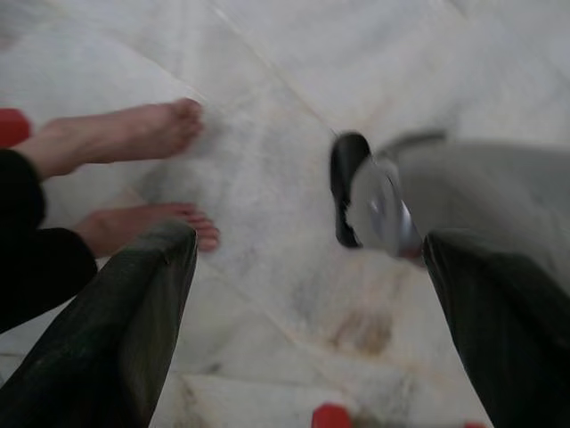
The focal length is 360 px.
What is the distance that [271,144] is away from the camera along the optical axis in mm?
594

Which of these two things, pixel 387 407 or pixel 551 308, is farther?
pixel 387 407

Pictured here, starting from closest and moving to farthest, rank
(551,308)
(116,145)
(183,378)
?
(551,308), (116,145), (183,378)

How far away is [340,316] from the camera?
640mm

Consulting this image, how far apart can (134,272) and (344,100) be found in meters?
0.564

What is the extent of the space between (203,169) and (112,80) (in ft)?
0.671

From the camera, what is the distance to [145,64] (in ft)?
1.912

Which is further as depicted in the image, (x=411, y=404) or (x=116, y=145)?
(x=411, y=404)

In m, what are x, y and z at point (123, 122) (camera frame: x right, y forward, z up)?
(-0.214, 0.472, 0.119)

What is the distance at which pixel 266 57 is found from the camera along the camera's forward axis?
0.576 meters

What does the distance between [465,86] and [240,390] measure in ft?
2.124

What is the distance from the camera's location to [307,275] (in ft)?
2.059

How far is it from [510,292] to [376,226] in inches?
8.26

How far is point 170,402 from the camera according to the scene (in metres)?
0.670

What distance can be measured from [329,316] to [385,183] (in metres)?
0.437

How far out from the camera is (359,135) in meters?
0.558

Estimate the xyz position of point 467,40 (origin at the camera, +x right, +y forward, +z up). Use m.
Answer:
(0.282, 0.568, 0.273)

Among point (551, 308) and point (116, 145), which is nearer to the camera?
point (551, 308)

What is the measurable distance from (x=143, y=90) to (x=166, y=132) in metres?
0.143

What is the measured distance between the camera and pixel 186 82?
1.913 feet

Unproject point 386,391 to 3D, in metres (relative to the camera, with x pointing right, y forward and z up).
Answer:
(0.180, 0.663, -0.325)

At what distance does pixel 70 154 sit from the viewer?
433mm

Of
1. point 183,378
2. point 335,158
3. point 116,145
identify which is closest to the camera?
point 116,145
